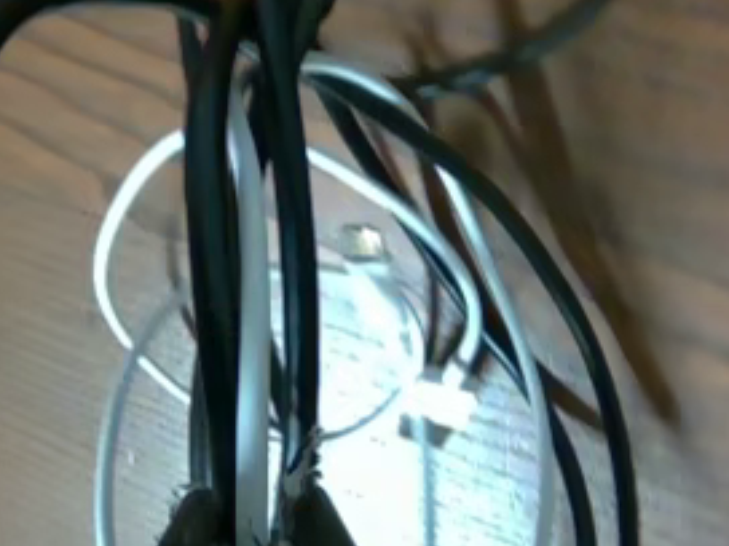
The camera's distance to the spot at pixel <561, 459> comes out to twenty-two centimetres.
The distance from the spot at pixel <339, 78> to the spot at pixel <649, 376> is ten centimetres.
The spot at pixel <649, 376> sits twenty-one centimetres from the camera.
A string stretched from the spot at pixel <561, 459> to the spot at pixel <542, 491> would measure one centimetre.
